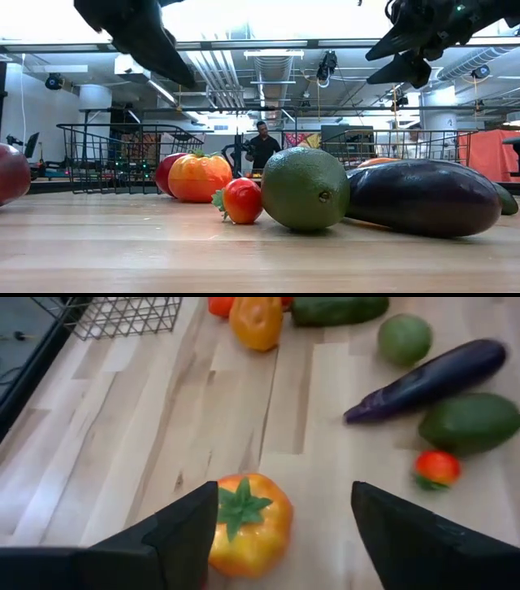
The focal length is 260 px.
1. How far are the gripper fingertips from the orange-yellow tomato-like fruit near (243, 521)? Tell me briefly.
The separation between the fingertips and the orange-yellow tomato-like fruit near (243, 521) measures 0.088 meters.
